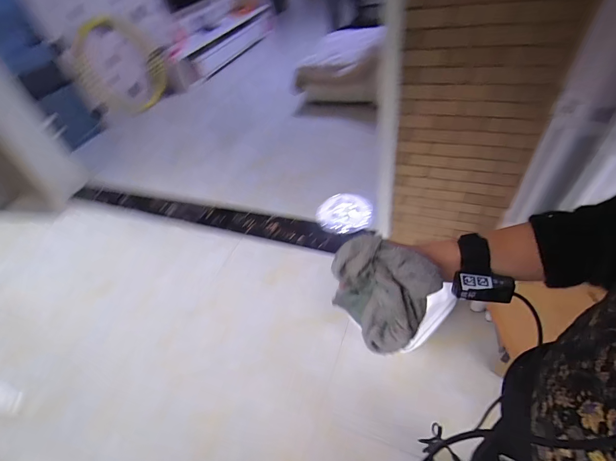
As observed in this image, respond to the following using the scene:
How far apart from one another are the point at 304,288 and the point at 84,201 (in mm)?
1717

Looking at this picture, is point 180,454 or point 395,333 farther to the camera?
point 180,454

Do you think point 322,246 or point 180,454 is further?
point 322,246

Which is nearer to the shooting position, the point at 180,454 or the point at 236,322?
the point at 180,454

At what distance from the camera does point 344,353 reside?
1.420 metres

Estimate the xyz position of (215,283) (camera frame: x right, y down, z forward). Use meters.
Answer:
(-0.532, 0.307, 1.842)

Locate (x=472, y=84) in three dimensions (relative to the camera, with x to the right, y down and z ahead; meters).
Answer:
(0.489, -0.436, 0.949)

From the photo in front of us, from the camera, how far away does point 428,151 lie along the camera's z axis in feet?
3.722

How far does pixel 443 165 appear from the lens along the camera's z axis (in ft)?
3.791

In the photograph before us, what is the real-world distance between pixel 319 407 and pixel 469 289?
106.1 cm

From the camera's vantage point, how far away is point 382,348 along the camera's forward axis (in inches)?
17.39

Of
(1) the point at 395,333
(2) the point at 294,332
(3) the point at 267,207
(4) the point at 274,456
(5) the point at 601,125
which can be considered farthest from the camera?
(3) the point at 267,207

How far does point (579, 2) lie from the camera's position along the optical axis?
77.7 cm

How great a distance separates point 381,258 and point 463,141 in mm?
839

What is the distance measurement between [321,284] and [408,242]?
493 millimetres

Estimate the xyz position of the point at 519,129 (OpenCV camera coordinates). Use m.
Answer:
(0.660, -0.316, 0.993)

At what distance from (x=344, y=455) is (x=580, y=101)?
4.112 ft

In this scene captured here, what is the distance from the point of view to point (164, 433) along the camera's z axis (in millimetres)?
1374

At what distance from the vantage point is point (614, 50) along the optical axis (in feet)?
2.058

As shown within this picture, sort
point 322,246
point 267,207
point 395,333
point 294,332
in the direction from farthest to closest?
point 267,207 → point 322,246 → point 294,332 → point 395,333

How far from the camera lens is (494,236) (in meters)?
0.436

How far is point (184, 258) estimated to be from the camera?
208.3 cm

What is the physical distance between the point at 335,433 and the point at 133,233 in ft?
6.091
